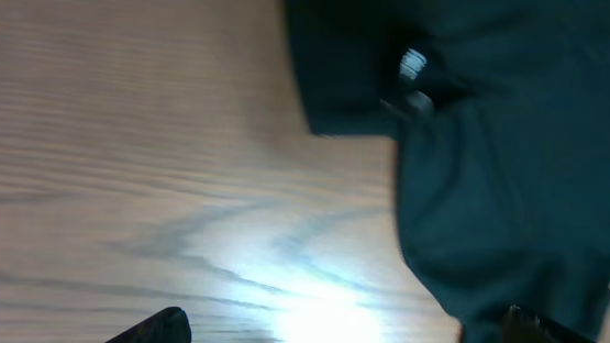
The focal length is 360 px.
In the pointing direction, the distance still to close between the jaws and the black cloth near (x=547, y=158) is 21.7 cm.
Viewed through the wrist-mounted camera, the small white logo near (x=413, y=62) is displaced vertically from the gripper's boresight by 4.5 cm up.
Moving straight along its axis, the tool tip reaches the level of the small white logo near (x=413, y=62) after 22.7 cm.
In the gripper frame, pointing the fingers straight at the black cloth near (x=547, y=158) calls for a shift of 17.2 cm right and 3.1 cm down.
